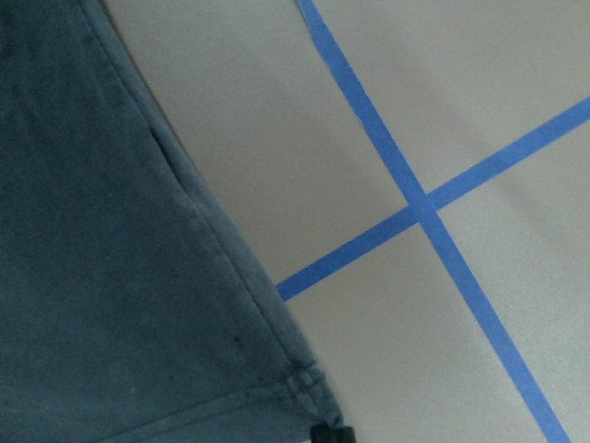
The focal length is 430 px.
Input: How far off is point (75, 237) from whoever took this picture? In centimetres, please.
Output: 21.6 centimetres
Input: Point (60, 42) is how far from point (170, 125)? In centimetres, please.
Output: 6.6 centimetres
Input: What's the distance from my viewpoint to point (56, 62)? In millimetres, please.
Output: 212 millimetres
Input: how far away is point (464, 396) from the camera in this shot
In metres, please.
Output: 0.223 metres
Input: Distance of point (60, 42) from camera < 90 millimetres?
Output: nope
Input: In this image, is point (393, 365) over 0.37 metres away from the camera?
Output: nope
